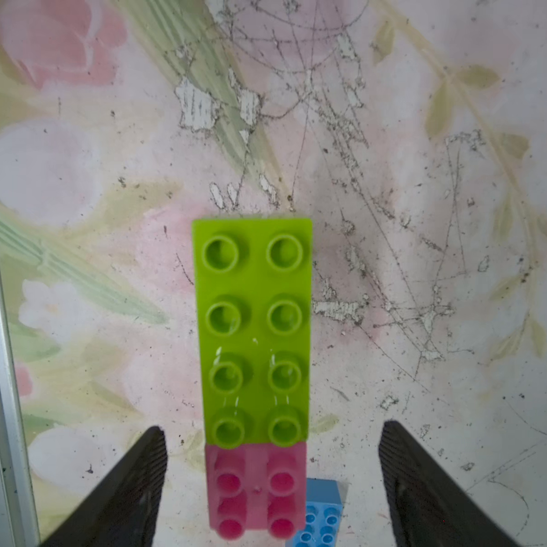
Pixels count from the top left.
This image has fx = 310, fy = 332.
The end-effector-frame vertical offset from the gripper line to the green brick at pixel (251,253) comes out to 55mm up.
The displacement from the fingertips to the pink brick at pixel (257,483) in the end-effector frame is 5mm left, 10mm down and 6mm back.
For the fingertips to be even with the green brick at pixel (251,253), the arm must advance 11mm.
Seen from the wrist camera, the green brick at pixel (251,253) is offset from the fingertips by 6mm left.
